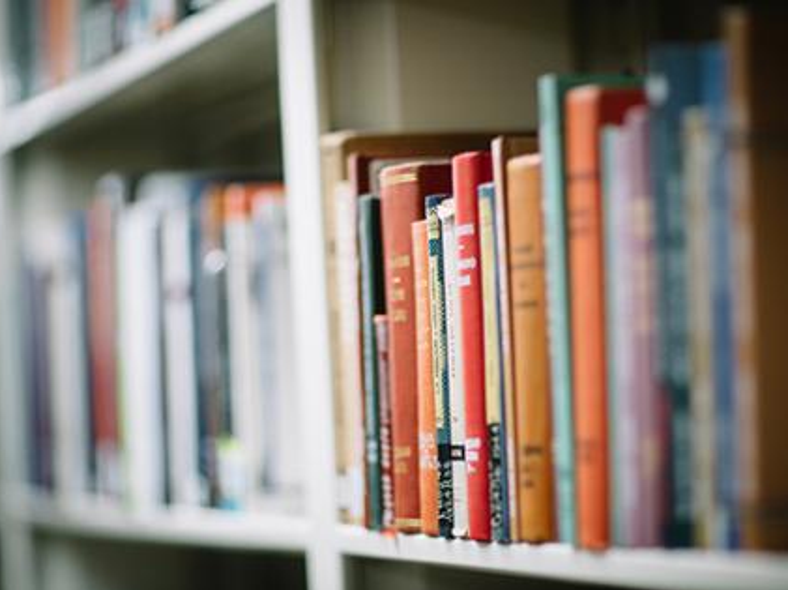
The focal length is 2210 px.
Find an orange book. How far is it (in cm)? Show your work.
Pixel: (588, 298)
Opposite edges: (588, 85), (588, 545)
Size in pixels = 545 - 85 = 460 px
Actual size ~ 23.6 cm
Distance = focal length * actual size / size in pixels = 2210 * 23.6 / 460 = 113.4 cm
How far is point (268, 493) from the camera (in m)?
1.546
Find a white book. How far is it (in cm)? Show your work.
Pixel: (455, 371)
Opposite edges: (448, 199), (463, 536)
Size in pixels = sqrt((463 - 448)**2 + (536 - 199)**2) = 337 px
Actual size ~ 19.2 cm
Distance = focal length * actual size / size in pixels = 2210 * 19.2 / 337 = 125.9 cm
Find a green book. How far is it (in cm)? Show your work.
Pixel: (560, 280)
Opposite edges: (560, 77), (564, 542)
Size in pixels = sqrt((564 - 560)**2 + (542 - 77)**2) = 465 px
Actual size ~ 24.2 cm
Distance = focal length * actual size / size in pixels = 2210 * 24.2 / 465 = 115.0 cm
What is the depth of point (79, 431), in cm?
182.7
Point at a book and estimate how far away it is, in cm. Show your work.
Pixel: (671, 268)
Opposite edges: (671, 44), (678, 545)
Size in pixels = sqrt((678 - 671)**2 + (545 - 44)**2) = 501 px
Actual size ~ 24.7 cm
Distance = focal length * actual size / size in pixels = 2210 * 24.7 / 501 = 109.0 cm
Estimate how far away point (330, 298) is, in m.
1.396
